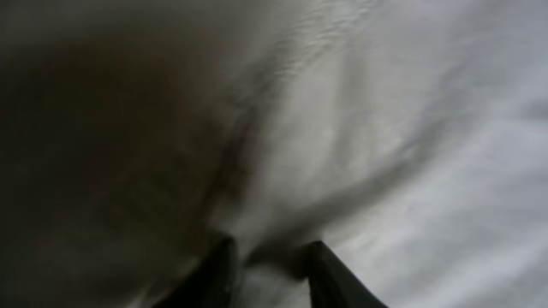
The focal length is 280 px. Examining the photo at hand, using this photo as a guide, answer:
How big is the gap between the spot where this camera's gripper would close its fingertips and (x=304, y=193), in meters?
0.023

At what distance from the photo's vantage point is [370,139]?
9.7cm

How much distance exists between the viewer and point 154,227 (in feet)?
0.289

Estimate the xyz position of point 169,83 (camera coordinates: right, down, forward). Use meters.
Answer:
(-0.031, -0.021, 0.082)

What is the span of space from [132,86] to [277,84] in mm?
43

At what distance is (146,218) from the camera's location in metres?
0.088

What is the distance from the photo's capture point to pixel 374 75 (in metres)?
0.093

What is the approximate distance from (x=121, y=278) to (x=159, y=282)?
0.012 m

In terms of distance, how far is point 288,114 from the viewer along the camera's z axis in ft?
0.293

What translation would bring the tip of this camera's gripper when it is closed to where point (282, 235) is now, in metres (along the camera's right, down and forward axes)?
(0.003, -0.006, 0.000)

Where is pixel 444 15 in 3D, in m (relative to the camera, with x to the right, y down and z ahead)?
(0.058, -0.048, 0.095)

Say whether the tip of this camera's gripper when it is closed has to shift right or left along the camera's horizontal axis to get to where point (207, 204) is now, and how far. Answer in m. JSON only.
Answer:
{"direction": "left", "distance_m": 0.021}

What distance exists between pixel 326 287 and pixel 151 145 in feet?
0.211

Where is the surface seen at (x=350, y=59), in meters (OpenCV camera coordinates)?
(0.024, -0.031, 0.089)

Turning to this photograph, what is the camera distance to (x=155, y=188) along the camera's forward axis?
8.7cm

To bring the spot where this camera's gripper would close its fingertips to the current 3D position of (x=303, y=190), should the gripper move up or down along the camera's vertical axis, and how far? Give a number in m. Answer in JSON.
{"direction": "up", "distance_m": 0.022}

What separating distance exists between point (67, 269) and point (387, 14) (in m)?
0.132

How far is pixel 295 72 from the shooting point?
3.42 inches

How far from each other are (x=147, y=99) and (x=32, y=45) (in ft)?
0.097

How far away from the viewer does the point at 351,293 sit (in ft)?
0.196

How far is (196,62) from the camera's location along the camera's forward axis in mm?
84

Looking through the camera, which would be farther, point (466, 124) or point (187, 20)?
point (466, 124)

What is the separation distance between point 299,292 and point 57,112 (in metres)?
0.095
